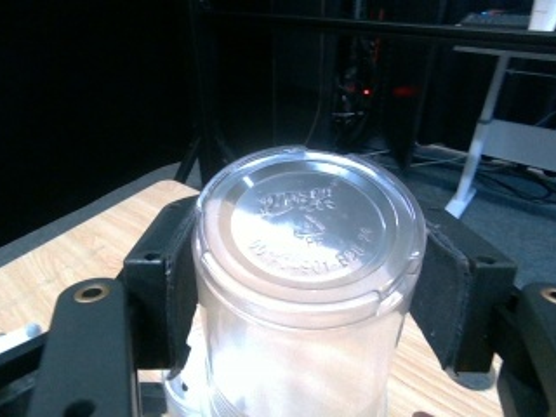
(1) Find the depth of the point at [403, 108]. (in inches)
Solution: Close to 67.8 inches.
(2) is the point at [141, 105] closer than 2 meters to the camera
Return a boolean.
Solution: true
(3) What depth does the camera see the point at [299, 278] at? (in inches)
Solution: The point at [299, 278] sits about 3.0 inches away.
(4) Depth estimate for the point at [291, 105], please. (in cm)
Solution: About 156.3 centimeters from the camera.
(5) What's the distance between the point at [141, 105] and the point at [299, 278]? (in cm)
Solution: Roughly 133.9 centimeters in a straight line.
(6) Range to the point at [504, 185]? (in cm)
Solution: About 179.1 centimeters from the camera.
